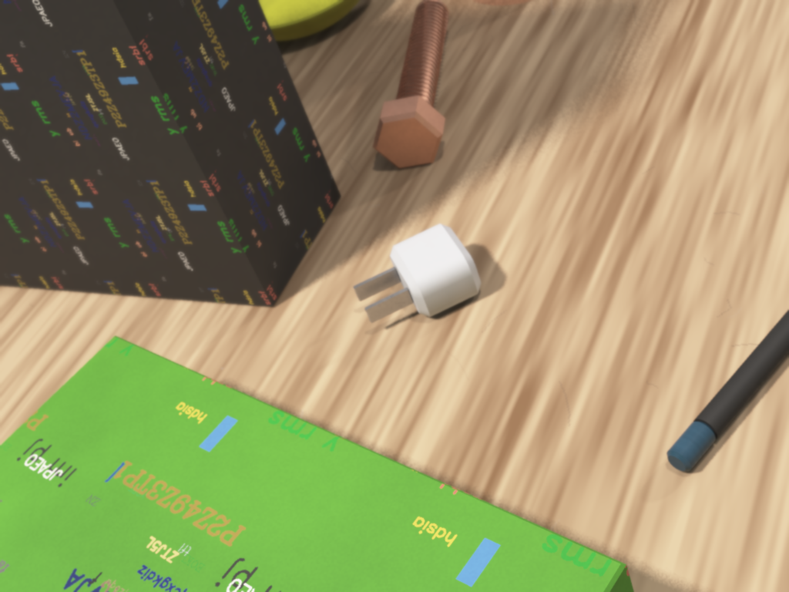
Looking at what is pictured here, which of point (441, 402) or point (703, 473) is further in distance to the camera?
point (441, 402)

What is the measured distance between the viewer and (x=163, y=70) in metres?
0.32

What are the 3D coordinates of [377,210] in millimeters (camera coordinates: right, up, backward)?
(-7, 33, -401)

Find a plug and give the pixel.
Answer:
(424, 275)

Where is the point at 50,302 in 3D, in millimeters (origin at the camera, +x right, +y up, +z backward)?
(-139, -3, -422)

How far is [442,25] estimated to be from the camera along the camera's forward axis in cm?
46.1

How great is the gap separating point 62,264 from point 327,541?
0.21m

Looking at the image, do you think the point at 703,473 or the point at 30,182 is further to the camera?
the point at 30,182

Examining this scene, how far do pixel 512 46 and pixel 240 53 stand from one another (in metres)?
0.15

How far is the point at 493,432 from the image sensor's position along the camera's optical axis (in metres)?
0.30

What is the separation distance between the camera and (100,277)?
1.334 feet

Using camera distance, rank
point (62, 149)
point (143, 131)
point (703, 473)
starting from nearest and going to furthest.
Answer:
1. point (703, 473)
2. point (143, 131)
3. point (62, 149)

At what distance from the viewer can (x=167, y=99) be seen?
0.32 meters

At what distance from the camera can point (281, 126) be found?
14.75 inches

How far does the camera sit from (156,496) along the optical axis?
0.27 meters

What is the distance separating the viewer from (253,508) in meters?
0.26

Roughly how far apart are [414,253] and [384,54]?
17.4cm

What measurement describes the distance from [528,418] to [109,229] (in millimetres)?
172
